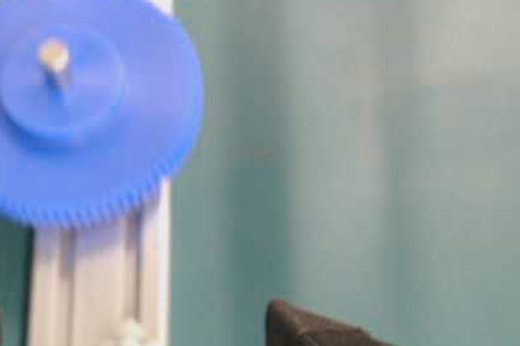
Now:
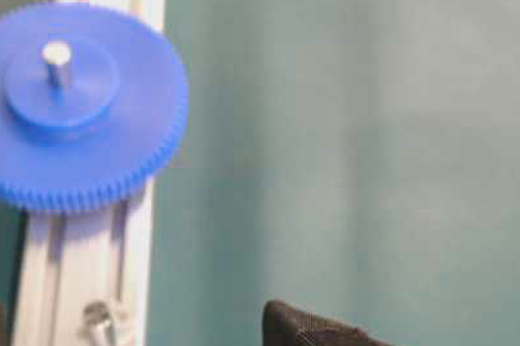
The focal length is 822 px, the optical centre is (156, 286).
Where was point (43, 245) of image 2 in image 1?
[53, 262]
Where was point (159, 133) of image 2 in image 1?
[171, 135]
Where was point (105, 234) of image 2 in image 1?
[119, 246]
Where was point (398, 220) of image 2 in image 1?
[436, 207]
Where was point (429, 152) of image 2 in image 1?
[469, 126]
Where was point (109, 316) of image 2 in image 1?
out of view
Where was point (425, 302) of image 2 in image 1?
[467, 302]
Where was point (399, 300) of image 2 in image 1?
[439, 300]
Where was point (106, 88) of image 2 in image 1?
[110, 87]
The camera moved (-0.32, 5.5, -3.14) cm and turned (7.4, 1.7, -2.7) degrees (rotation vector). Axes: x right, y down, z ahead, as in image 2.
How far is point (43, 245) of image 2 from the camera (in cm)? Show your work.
Same point in image 1: (53, 262)
Lens distortion: small
Without the rotation = (53, 262) rotated by (-7.4, -1.7, 2.7) degrees = (26, 363)
Disparity in y = 363 - 245 = 118 px
Pixels from centre = 363 - 286 = 77 px
Depth = (focal length * move down - pixels from centre * move ahead) / disparity = (822 * 5.5 - 77 * (-3.14)) / 118 = (4521 - (-241.78)) / 118 = 4762.78 / 118 = 40.4 cm
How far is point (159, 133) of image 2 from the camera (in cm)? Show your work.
Same point in image 1: (171, 135)
Lens distortion: small
Without the rotation = (171, 135) rotated by (-7.4, -1.7, 2.7) degrees = (151, 243)
Disparity in y = 243 - 133 = 110 px
Pixels from centre = 243 - 286 = -43 px
Depth = (focal length * move down - pixels from centre * move ahead) / disparity = (822 * 5.5 - (-43) * (-3.14)) / 110 = (4521 - 135.02) / 110 = 4385.98 / 110 = 39.9 cm
